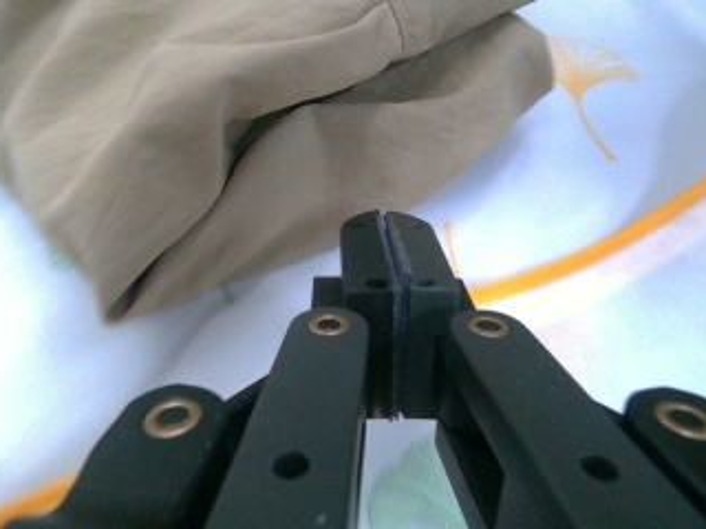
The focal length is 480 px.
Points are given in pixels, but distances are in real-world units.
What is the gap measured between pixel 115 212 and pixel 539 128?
0.155 meters

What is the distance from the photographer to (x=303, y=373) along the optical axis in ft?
0.197

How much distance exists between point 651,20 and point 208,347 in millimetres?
247

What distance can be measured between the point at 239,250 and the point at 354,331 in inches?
2.56

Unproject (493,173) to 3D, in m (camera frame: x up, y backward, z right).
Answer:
(0.033, -0.172, 0.050)

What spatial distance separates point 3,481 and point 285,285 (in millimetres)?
79

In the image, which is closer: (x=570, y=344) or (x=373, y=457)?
(x=373, y=457)

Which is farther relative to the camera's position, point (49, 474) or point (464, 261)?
point (464, 261)

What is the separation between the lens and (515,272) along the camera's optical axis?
153 mm

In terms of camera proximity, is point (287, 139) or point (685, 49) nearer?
point (287, 139)

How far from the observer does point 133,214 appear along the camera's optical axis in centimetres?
10.0

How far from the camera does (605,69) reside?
207 millimetres

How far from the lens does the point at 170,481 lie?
47 mm

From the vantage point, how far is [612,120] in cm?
19.2

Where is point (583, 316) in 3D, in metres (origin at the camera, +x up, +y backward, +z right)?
(-0.016, -0.147, 0.071)

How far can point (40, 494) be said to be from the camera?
10.7cm

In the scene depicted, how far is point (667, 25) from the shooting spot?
0.225m
